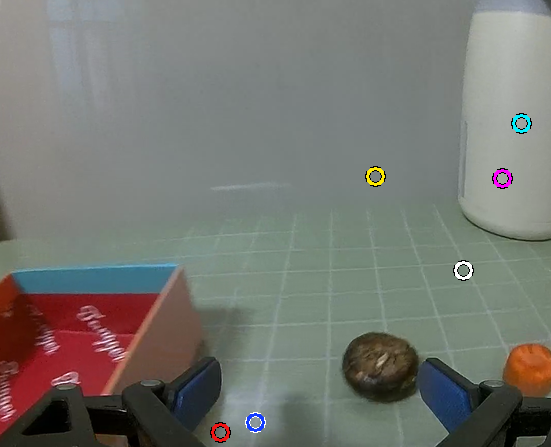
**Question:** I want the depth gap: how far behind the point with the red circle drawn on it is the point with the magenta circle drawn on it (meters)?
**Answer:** 0.119 m

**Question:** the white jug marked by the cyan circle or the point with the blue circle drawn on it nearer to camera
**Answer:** the point with the blue circle drawn on it

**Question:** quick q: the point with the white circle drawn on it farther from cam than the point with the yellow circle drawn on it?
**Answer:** no

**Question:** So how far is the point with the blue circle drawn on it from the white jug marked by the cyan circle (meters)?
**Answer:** 0.302 m

